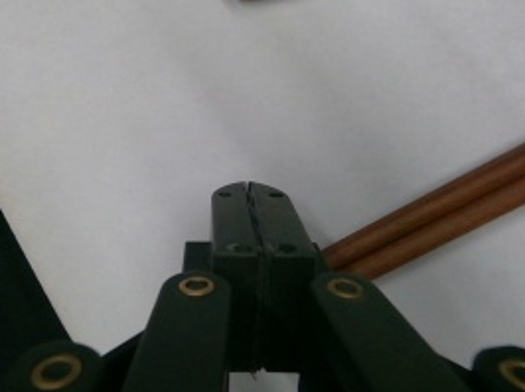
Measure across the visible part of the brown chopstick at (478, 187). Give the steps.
Physical size ~ 1.2 cm
Edges: (470, 171), (493, 217)
Size in the image = sqrt((493 - 470)**2 + (217 - 171)**2) = 51 px
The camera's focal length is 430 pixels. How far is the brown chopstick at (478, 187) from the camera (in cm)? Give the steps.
Distance from the camera = focal length * physical size / size in the image = 430 * 1.2 / 51 = 10.1 cm
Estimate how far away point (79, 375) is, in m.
0.053
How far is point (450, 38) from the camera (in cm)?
11.9
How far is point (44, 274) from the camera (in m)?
0.112
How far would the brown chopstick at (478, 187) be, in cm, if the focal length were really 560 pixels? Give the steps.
Distance from the camera = focal length * physical size / size in the image = 560 * 1.2 / 51 = 13.2 cm
